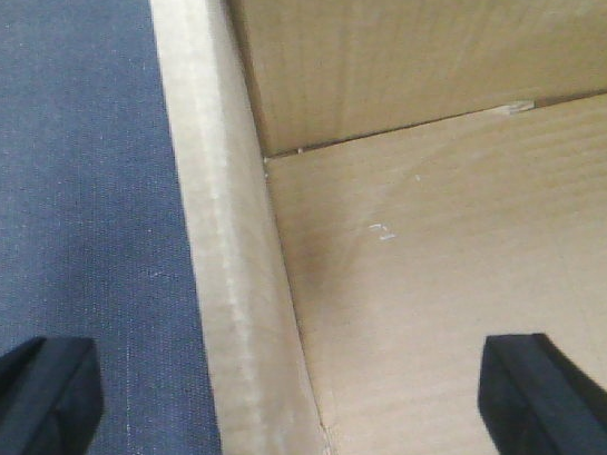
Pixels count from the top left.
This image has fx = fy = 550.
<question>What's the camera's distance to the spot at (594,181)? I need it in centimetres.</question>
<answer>30.1 cm</answer>
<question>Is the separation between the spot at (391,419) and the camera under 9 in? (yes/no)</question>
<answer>No</answer>
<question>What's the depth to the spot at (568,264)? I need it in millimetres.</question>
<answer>305 mm</answer>
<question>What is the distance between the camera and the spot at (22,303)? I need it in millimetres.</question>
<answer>332 mm</answer>
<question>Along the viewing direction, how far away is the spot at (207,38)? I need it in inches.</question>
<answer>4.2 in</answer>
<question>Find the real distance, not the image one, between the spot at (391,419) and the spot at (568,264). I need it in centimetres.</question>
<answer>12.7 cm</answer>
